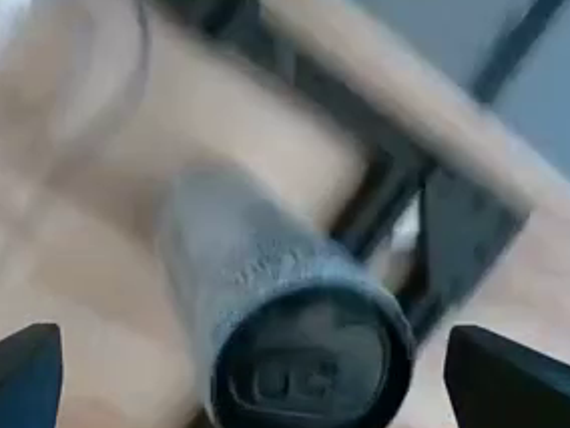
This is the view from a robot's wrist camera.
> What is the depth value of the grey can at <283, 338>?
16.2 cm
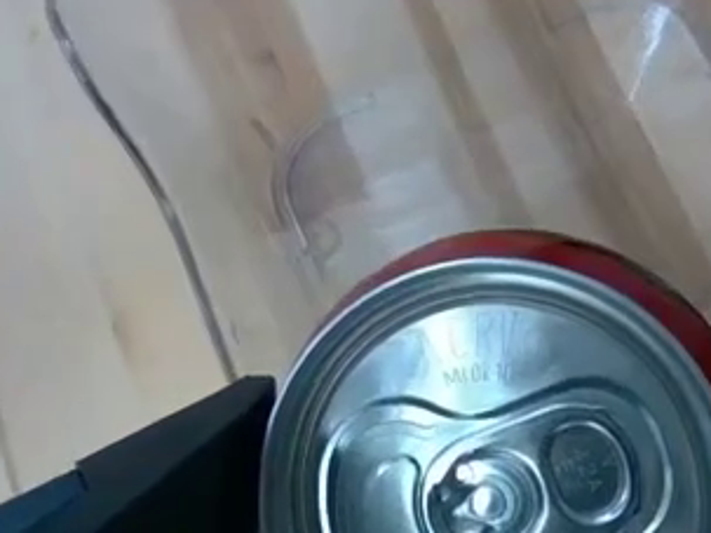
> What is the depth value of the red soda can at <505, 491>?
8.2 cm
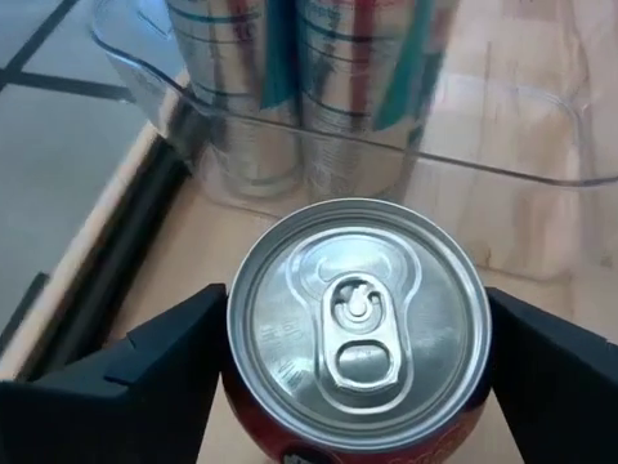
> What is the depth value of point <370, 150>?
19.9 cm
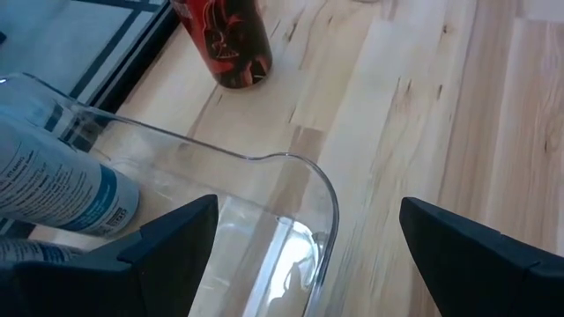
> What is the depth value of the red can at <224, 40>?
23.1 cm
